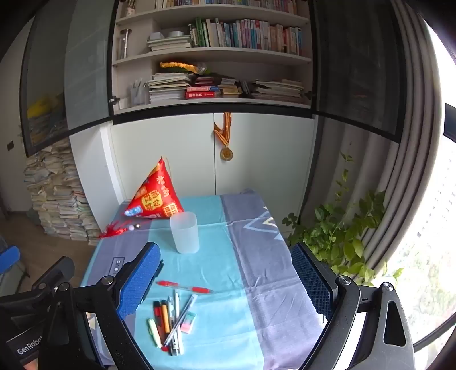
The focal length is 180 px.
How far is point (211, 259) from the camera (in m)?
0.441
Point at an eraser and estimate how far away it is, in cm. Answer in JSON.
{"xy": [187, 324], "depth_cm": 27.6}
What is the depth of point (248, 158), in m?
0.864
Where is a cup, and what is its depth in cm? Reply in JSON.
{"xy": [189, 230], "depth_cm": 40.9}
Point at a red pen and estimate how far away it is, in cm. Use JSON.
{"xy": [164, 283], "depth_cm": 36.2}
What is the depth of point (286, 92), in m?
0.809
